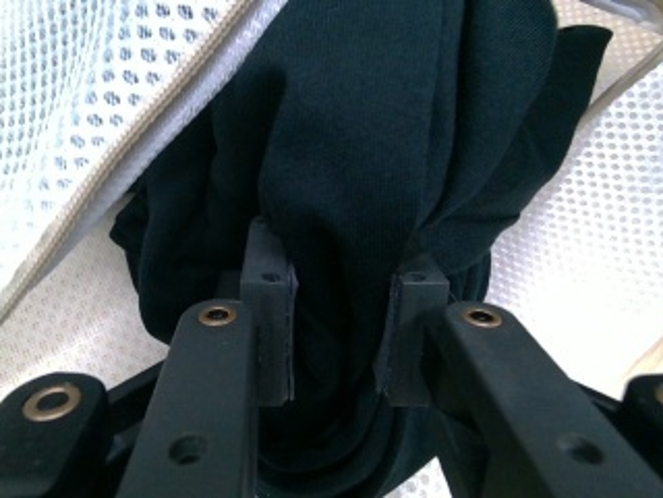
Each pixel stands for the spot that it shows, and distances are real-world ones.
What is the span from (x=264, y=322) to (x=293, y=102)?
4.0cm

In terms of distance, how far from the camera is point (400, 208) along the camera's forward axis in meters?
0.08

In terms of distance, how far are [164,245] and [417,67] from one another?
0.07 meters

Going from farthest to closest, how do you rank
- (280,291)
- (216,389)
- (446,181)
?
1. (446,181)
2. (280,291)
3. (216,389)

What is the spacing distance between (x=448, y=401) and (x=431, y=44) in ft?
0.21

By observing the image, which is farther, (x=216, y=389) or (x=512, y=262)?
(x=512, y=262)

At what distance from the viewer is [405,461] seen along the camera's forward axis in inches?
4.46

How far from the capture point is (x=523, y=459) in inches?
1.96

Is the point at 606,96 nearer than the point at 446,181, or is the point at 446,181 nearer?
the point at 446,181

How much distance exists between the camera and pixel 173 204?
0.342 feet

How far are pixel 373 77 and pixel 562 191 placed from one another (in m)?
0.13

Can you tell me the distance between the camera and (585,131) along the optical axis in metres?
0.18

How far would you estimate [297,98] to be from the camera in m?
0.08

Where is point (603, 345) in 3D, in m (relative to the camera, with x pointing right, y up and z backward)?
(0.095, -0.034, -0.164)

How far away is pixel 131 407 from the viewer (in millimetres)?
66

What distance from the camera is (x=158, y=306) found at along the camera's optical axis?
112mm

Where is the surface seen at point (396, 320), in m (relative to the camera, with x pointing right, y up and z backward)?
(0.012, -0.013, -0.083)

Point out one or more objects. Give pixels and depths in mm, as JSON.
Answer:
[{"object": "black garment", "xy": [355, 125], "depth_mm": 80}]
